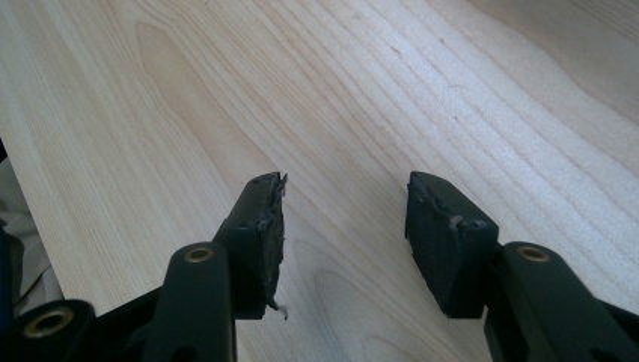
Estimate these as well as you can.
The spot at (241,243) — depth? 0.072 m
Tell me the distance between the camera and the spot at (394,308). 0.117 m
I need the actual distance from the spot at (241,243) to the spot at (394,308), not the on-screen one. 0.070 m
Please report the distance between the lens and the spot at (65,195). 0.189 m
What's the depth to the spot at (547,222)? 0.104 m
